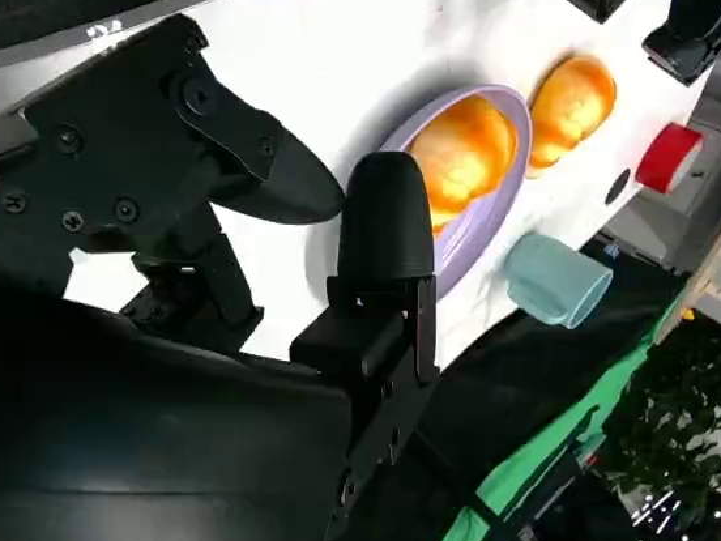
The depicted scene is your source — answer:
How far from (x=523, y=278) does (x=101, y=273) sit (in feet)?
1.432

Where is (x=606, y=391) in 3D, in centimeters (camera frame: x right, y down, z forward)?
(52.7, 25.9, 108.6)

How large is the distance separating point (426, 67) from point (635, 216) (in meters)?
2.029

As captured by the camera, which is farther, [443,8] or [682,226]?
[682,226]

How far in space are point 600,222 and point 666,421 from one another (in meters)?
3.091

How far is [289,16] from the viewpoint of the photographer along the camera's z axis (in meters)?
0.223

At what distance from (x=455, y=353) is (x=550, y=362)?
1.531 feet

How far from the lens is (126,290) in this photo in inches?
9.50

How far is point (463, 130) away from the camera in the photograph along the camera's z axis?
0.309 meters

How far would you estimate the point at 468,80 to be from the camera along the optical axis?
1.110ft

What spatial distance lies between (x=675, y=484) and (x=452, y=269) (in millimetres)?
3640

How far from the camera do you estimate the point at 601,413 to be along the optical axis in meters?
1.223

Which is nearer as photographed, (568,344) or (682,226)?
(568,344)

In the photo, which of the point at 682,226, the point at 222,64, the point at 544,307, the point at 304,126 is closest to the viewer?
the point at 222,64

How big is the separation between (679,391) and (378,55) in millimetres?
3574

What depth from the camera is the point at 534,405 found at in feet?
3.078

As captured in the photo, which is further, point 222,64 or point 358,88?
point 358,88

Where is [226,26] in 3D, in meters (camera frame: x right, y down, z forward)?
(-0.054, -0.098, 0.206)

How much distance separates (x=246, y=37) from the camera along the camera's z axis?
0.214 meters

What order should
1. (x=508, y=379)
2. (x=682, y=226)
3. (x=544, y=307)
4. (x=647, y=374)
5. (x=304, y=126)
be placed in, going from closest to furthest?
(x=304, y=126) < (x=544, y=307) < (x=508, y=379) < (x=682, y=226) < (x=647, y=374)

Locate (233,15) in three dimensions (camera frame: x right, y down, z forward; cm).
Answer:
(-5.1, -10.2, 20.5)

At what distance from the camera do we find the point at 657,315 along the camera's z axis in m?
1.059

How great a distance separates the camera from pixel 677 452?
3.158 m
